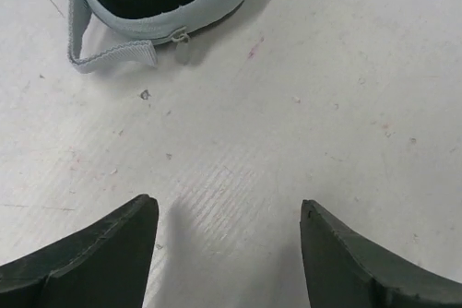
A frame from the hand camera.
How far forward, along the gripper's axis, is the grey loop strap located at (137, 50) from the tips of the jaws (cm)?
6.7 centimetres
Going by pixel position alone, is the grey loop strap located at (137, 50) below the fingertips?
no
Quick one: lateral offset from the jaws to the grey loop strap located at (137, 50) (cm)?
4.1 centimetres to the left
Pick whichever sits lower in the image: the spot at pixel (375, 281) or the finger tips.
the spot at pixel (375, 281)
